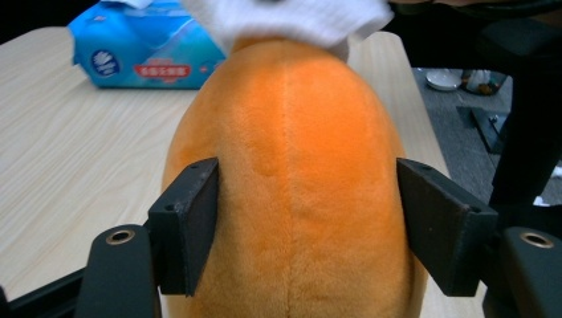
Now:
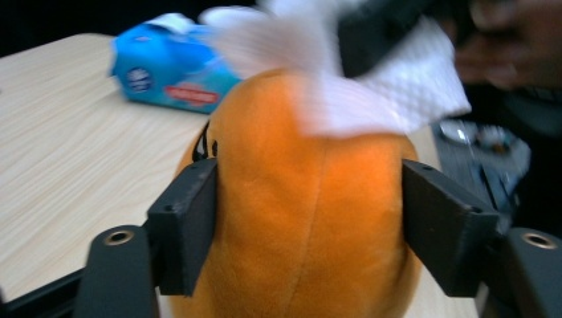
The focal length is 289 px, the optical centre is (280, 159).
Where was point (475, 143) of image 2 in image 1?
[461, 86]
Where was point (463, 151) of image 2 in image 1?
[451, 98]
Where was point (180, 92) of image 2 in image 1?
[150, 69]
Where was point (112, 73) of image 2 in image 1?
[74, 61]
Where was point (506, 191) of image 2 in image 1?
[496, 129]
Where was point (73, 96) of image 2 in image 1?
[41, 91]
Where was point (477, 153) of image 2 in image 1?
[465, 97]
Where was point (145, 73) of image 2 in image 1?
[108, 55]
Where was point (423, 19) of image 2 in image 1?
out of view
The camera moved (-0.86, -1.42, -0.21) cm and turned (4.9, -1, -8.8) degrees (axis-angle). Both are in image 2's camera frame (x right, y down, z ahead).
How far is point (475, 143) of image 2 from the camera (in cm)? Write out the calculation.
Same point in image 1: (461, 86)
Lens distortion: small
Without the rotation = (461, 86) rotated by (-4.9, 1, 8.8) degrees = (473, 140)
Shift in y = 140 - 143 = -3 px, too small to triangulate
Estimated depth: about 149.1 cm
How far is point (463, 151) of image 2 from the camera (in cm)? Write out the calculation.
Same point in image 1: (451, 98)
Lens distortion: small
Without the rotation = (451, 98) rotated by (-4.9, 1, 8.8) degrees = (462, 150)
Shift in x = 462 - 463 = -1 px, too small to triangulate
Estimated depth: about 143.9 cm
